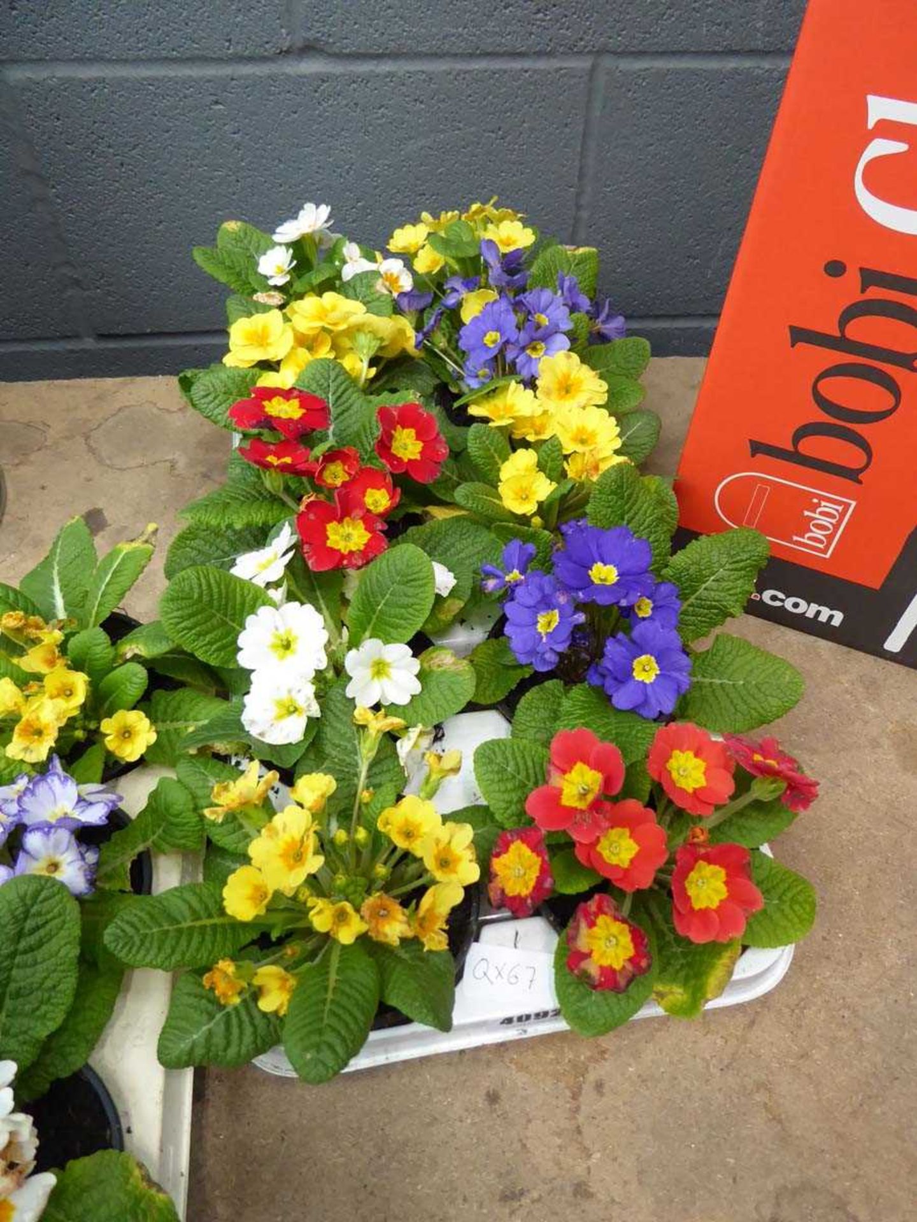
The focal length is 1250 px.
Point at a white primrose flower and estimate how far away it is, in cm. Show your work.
Position in the image: (284, 641)
Edges: (237, 643), (326, 638)
Span in the image = sqrt((326 - 237)^2 + (643 - 638)^2) = 89 px
Physical span: about 4.4 cm
Distance from the camera = focal length * physical span / span in the image = 1250 * 4.4 / 89 = 61.8 cm
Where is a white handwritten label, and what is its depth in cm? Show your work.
Position in the image: (509, 979)
Edges: (465, 972), (553, 988)
Span in the image = sqrt((553 - 465)^2 + (988 - 972)^2) = 89 px
Physical span: about 4.3 cm
Distance from the camera = focal length * physical span / span in the image = 1250 * 4.3 / 89 = 60.4 cm
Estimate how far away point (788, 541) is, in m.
0.758
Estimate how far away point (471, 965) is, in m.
0.603
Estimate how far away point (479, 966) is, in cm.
60.3
